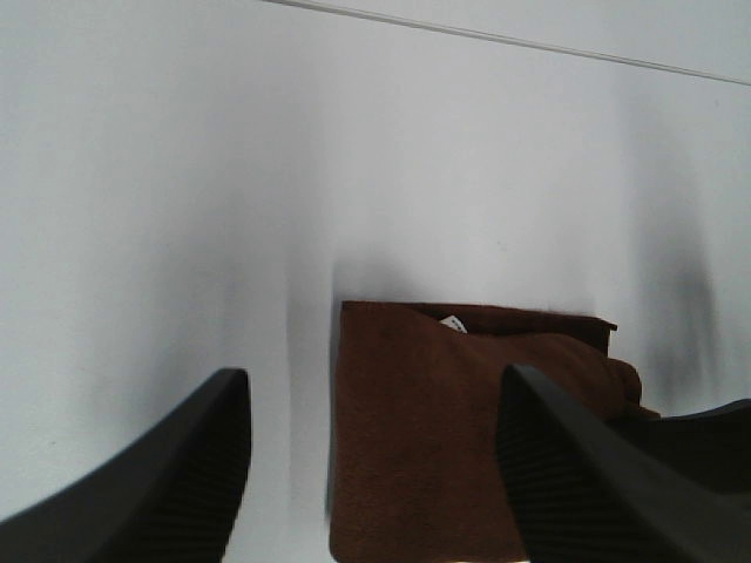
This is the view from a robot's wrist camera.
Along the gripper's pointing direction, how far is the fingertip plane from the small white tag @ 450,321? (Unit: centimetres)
16.4 cm
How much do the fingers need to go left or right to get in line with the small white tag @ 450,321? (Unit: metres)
Right by 0.042 m
